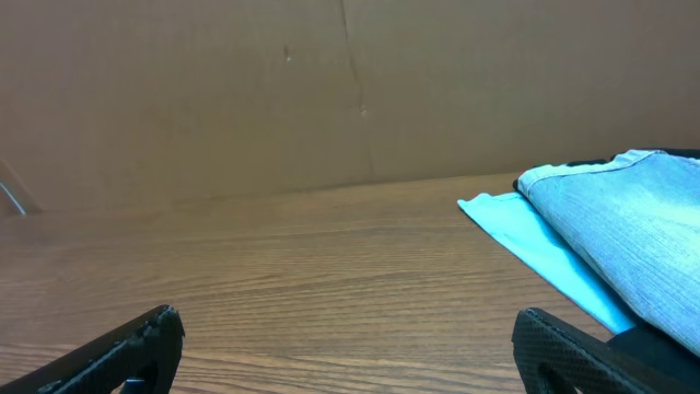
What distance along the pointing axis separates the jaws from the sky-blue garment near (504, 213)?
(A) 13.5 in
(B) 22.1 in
A
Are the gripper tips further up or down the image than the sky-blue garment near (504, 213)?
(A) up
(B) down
B
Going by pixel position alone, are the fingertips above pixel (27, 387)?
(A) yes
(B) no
A
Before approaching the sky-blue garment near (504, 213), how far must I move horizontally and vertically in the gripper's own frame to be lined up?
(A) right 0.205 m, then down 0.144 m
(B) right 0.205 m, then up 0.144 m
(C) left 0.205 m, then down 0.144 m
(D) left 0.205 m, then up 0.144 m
A
